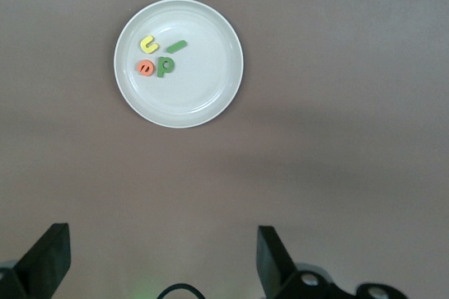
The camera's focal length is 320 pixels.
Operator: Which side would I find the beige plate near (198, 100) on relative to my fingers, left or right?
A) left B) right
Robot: B) right
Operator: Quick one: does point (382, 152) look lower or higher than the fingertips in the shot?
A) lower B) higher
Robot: B) higher
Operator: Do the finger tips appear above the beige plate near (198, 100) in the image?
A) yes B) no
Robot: B) no
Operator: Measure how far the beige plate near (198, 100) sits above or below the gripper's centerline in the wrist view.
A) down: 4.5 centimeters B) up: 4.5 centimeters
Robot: B) up: 4.5 centimeters
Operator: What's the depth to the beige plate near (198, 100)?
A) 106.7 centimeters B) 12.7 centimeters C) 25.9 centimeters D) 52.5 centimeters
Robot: D) 52.5 centimeters
